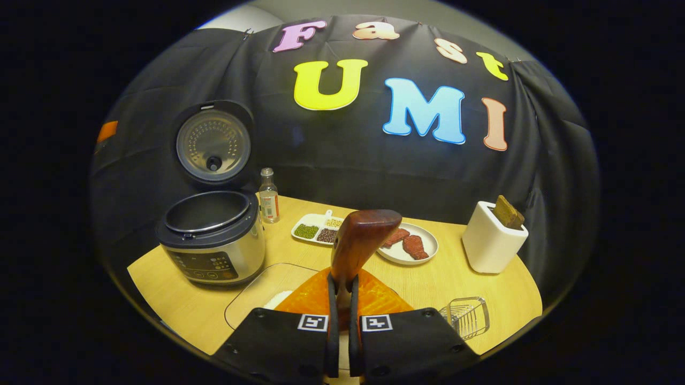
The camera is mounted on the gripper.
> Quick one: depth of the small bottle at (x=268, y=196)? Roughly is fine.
The small bottle at (x=268, y=196) appears at a camera distance of 0.47 meters.
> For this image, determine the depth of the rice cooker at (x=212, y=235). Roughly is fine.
In this image, the depth of the rice cooker at (x=212, y=235) is roughly 0.18 meters.
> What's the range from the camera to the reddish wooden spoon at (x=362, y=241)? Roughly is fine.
The reddish wooden spoon at (x=362, y=241) is at a depth of 0.09 meters.
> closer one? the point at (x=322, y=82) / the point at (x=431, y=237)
Of the point at (x=431, y=237) and the point at (x=322, y=82), the one nearer the lens is the point at (x=431, y=237).
